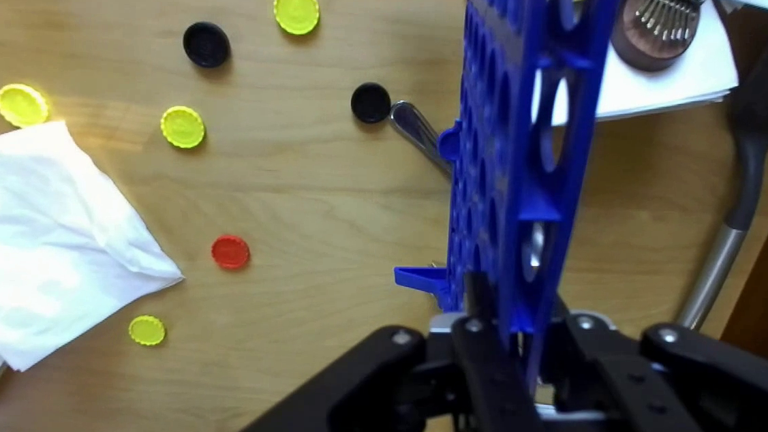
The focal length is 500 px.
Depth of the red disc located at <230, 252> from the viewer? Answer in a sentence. The distance between the lens and the red disc located at <230, 252> is 0.446 metres.
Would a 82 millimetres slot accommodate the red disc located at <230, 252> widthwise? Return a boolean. true
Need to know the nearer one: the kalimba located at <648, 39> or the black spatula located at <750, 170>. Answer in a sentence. Between the kalimba located at <648, 39> and the black spatula located at <750, 170>, the one closer to the camera is the kalimba.
